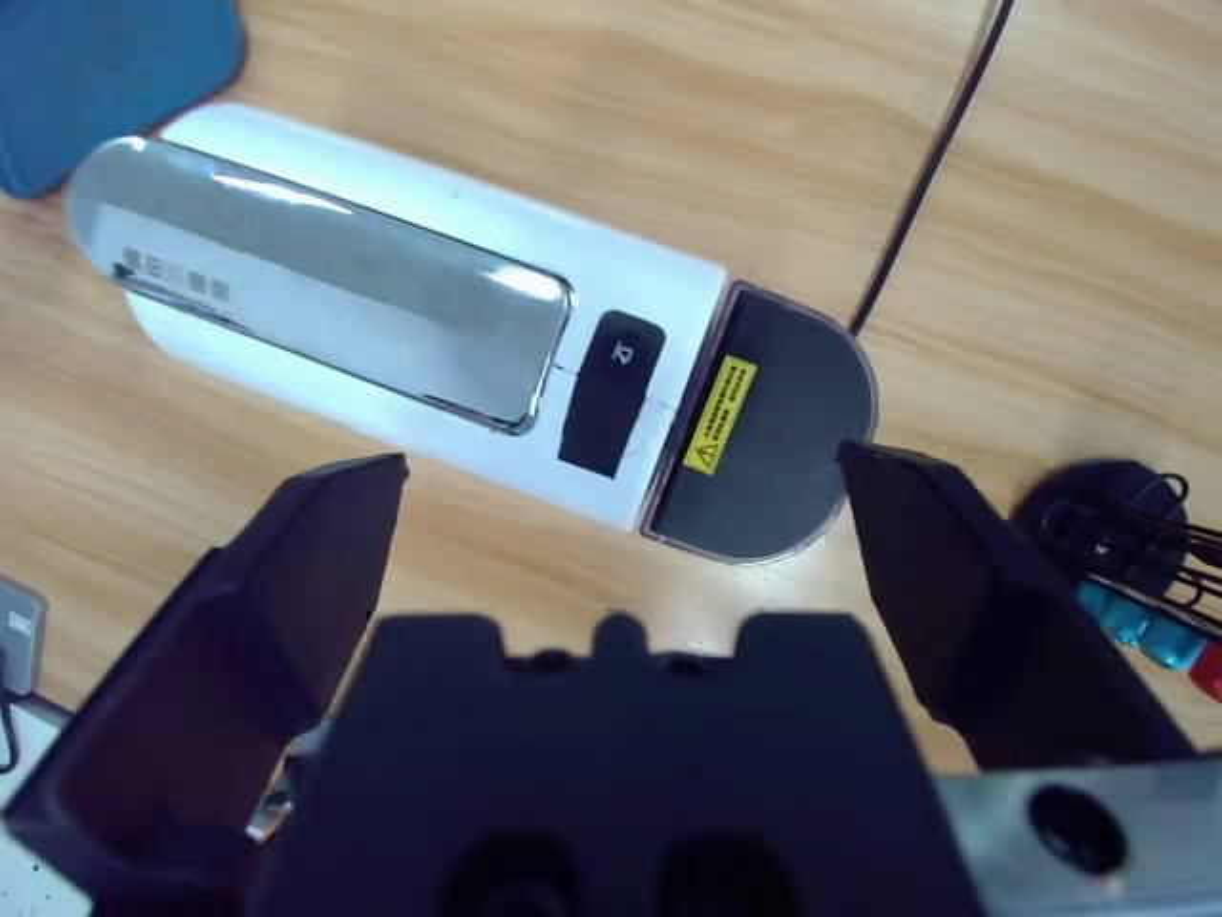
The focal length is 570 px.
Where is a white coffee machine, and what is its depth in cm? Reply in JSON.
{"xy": [384, 308], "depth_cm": 17.3}
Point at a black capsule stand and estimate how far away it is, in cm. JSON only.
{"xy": [1127, 554], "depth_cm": 32.9}
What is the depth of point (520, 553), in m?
0.41
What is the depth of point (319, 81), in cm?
37.9
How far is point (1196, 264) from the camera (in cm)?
33.4
